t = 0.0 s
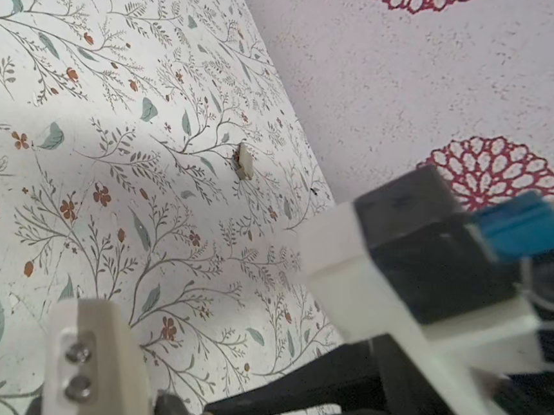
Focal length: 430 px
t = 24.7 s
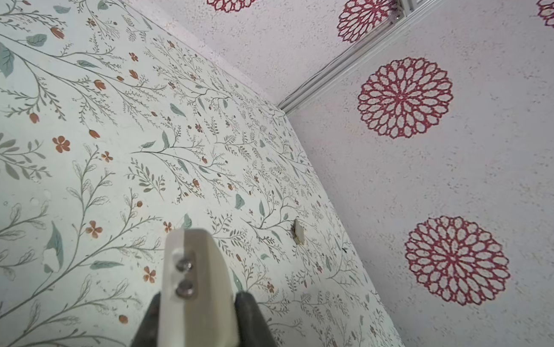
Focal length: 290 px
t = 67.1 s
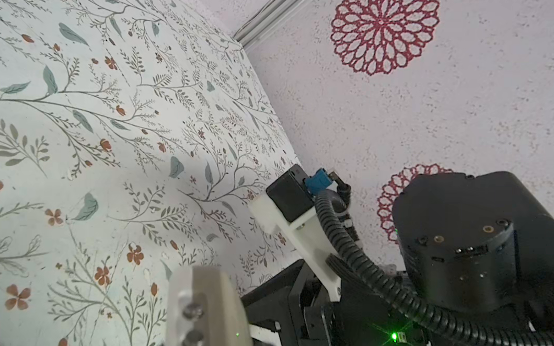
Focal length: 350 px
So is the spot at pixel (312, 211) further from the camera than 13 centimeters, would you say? Yes
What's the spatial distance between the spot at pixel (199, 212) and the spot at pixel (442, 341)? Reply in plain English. Best guess: 22.7 centimeters.
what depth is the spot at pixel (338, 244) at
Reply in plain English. 20.9 centimeters.
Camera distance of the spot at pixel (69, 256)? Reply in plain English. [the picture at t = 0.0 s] Around 23.3 centimeters.
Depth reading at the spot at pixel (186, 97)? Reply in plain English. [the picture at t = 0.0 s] Estimated at 45.2 centimeters.
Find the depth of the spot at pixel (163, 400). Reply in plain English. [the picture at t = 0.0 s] That's 8.2 centimeters.
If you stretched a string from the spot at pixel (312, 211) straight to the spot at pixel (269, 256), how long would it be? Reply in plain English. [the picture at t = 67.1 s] About 20.6 centimeters.
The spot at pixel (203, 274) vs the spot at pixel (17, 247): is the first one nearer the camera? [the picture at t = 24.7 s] Yes
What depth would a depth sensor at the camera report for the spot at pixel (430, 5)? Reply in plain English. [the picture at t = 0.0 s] Its depth is about 78.8 centimeters.
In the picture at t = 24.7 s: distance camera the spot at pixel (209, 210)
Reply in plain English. Depth: 36.1 centimeters.
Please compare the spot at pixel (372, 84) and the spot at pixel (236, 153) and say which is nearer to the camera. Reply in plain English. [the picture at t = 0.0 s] Looks like the spot at pixel (236, 153).
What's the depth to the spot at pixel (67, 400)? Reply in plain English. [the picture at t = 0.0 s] It's about 6.5 centimeters away.
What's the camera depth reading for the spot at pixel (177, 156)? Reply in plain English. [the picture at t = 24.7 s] It's 35.6 centimeters away.
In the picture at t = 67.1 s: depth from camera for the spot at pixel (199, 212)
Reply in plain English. Somewhere near 36.3 centimeters.
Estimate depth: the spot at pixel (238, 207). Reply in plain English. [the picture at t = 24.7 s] I'd estimate 42.6 centimeters.
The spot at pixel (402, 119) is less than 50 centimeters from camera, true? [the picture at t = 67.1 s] No
